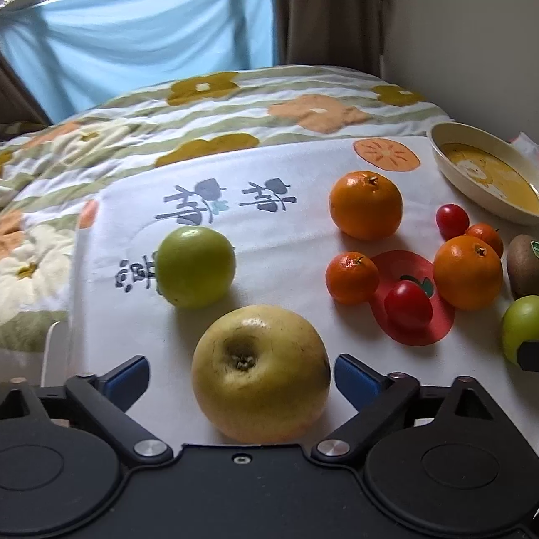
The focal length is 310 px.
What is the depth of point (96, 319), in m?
0.220
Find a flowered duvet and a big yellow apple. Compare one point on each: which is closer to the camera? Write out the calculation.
Flowered duvet: pixel (39, 166), depth ≈ 77.4 cm
Big yellow apple: pixel (259, 372), depth ≈ 12.9 cm
Depths: 12.9 < 77.4
Closer to the camera: big yellow apple
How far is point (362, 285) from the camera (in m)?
0.192
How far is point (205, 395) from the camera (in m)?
0.136
